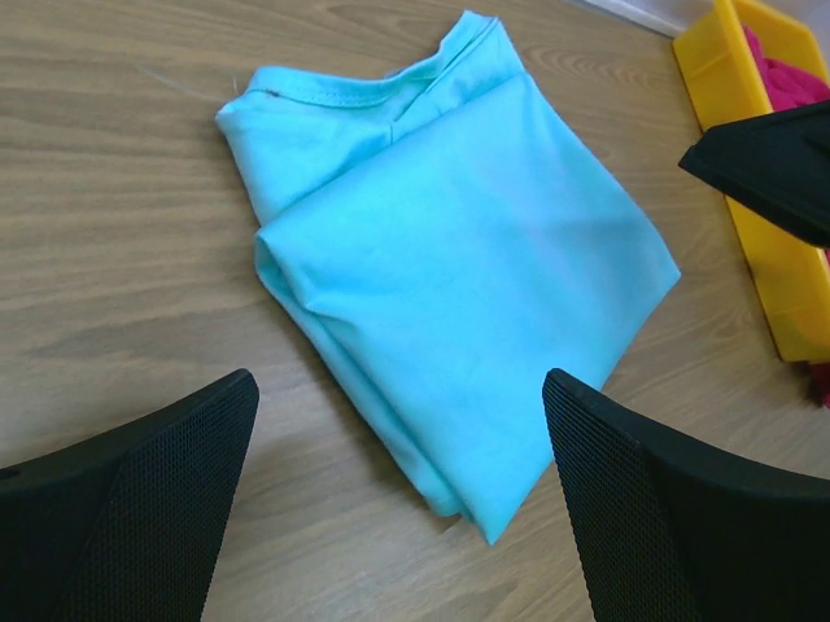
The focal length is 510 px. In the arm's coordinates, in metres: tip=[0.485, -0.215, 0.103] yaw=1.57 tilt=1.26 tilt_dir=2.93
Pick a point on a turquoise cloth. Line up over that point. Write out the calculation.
Turquoise cloth: pixel (448, 242)
Spot straight below the gripper: (296, 414)
Gap right in the picture ≈ 0.066 m
Gap up in the picture ≈ 0.090 m
Picture right, in the arm's axes = (cos(yaw), sin(yaw)) = (cos(1.57), sin(1.57)) = (0.001, 1.000)
Picture up, in the arm's axes = (-sin(yaw), cos(yaw)) = (-1.000, 0.001)
Move = gap right × picture right + gap up × picture up = 0.066 × (0.001, 1.000) + 0.090 × (-1.000, 0.001) = (-0.090, 0.066) m
Target = tip + move = (0.485, -0.215) + (-0.090, 0.066) = (0.395, -0.149) m
Length of the move = √((-0.090)² + 0.066²) = 0.112 m
Lined up already (within 0.02 m)? 0.112 ≥ 0.02, so no
